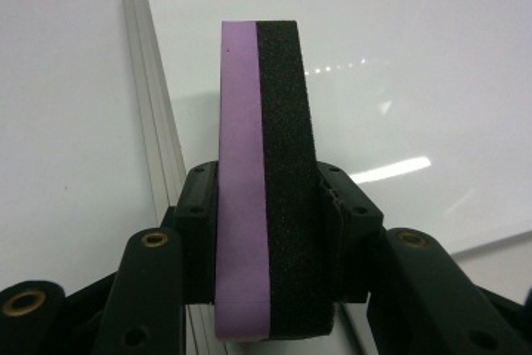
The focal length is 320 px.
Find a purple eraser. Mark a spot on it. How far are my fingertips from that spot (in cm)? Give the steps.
Where the fingertips would meet: at (260, 199), depth ≈ 11.4 cm
Purple eraser: at (243, 277), depth ≈ 8.1 cm
Forward = object depth - fingertip depth = 8.1 - 11.4 = -3.3 cm
Right of the fingertips ≈ -0.7 cm
Down from the fingertips ≈ 1.8 cm
Distance = √(forward² + right² + down²) = √((-3.3)² + (-0.7)² + 1.8²) = 3.8 cm
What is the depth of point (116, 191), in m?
0.163
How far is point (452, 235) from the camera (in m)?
0.136
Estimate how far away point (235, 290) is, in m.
0.080
